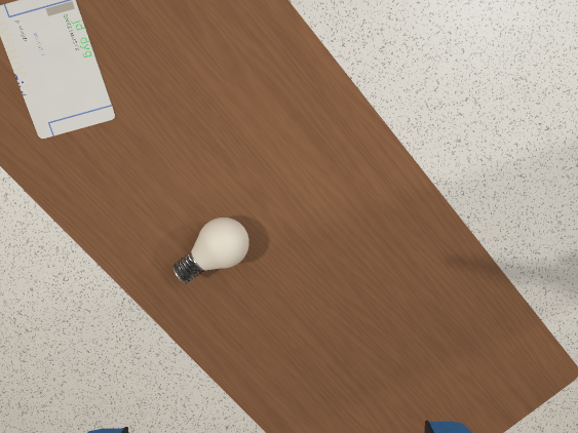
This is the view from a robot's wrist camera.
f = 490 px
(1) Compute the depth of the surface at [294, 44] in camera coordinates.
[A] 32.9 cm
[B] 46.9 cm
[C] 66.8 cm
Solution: A
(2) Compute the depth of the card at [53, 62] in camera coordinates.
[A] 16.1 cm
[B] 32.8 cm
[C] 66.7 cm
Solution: B
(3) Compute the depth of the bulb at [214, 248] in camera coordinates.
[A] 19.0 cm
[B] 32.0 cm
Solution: B
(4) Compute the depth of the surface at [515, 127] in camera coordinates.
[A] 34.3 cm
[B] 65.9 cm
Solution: A
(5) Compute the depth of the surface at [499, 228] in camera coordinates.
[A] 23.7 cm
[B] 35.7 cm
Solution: B
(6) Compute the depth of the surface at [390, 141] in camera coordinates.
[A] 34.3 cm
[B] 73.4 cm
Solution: A
